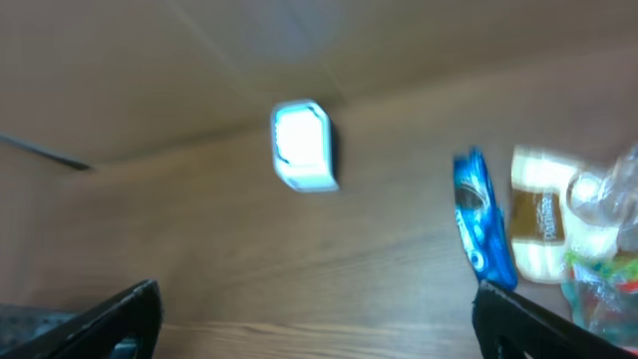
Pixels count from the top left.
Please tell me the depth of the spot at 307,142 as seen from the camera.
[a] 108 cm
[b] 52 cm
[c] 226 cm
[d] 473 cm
b
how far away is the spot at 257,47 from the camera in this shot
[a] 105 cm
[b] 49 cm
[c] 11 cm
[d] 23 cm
b
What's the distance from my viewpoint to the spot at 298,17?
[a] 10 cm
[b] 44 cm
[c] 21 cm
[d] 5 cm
b
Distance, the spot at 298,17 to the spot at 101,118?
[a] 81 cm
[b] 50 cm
b
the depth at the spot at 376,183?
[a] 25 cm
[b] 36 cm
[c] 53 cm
c
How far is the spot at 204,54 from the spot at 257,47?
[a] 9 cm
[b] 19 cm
a
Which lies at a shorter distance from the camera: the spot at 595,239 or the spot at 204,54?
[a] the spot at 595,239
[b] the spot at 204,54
a
